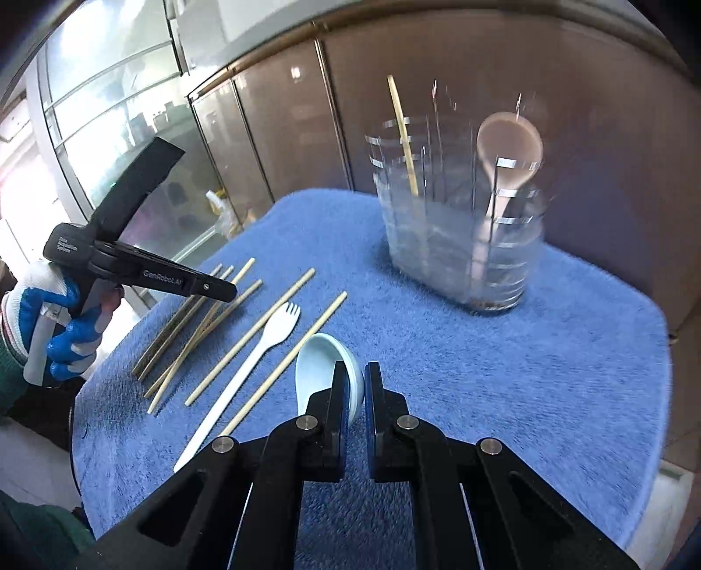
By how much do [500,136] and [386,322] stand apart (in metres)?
0.173

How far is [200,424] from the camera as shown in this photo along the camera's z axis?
0.606 feet

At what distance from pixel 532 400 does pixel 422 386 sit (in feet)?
0.280

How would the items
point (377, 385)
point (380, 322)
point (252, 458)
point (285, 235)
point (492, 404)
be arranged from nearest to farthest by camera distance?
point (252, 458) → point (377, 385) → point (492, 404) → point (380, 322) → point (285, 235)

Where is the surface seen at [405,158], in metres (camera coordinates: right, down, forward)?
(0.041, -0.117, 0.203)

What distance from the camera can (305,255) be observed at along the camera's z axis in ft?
1.035

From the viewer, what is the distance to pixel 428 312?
226 millimetres

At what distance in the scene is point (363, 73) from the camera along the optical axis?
25.0 cm

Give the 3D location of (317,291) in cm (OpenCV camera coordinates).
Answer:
(-3.9, -0.7, 26.9)

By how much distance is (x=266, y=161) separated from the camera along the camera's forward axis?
502 mm

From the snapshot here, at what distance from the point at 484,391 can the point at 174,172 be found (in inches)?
41.88

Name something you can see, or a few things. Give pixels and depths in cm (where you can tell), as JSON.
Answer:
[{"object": "wire utensil holder", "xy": [460, 236]}, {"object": "pale blue soup spoon", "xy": [319, 364], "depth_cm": 14.6}]

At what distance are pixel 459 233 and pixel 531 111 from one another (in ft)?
0.554

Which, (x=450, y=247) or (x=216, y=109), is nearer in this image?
(x=450, y=247)

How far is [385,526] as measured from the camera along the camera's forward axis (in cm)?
12.0

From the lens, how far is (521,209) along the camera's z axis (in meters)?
0.136

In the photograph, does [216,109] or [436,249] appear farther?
[216,109]

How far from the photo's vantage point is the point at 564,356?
167 mm
